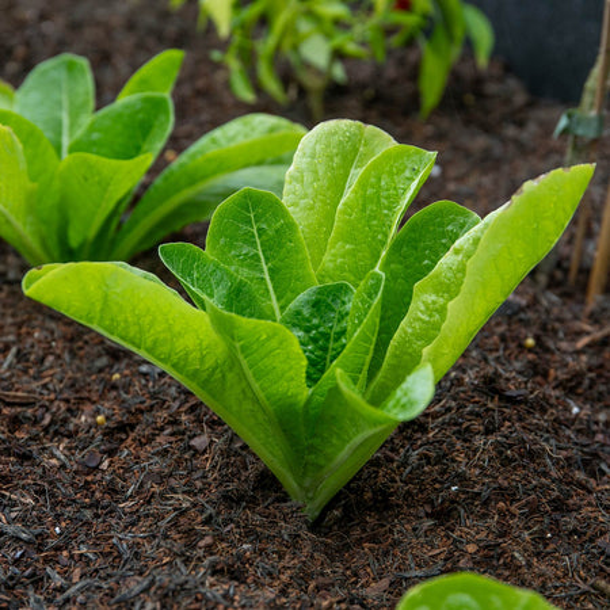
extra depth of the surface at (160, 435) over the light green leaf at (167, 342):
10.8 cm.
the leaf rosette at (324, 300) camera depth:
50.9 cm.
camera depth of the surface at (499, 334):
69.4 cm.
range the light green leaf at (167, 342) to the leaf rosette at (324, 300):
6.8 cm.
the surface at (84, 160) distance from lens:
64.3 cm.
